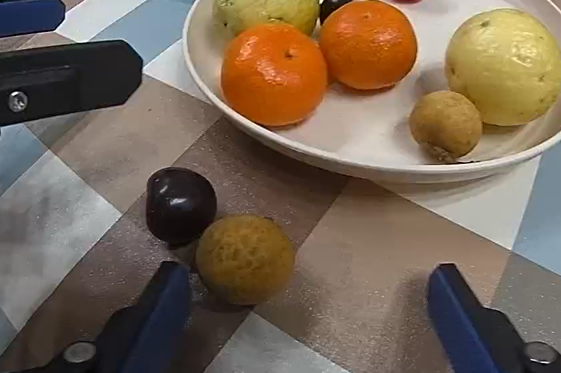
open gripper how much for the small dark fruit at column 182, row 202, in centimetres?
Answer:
2.3 cm.
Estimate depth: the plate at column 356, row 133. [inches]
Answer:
6.4 in.
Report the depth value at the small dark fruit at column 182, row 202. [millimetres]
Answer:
125 mm.
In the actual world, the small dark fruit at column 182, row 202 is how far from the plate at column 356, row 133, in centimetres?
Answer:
7.4 cm.
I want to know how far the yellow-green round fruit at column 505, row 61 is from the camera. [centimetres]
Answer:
12.8 cm.
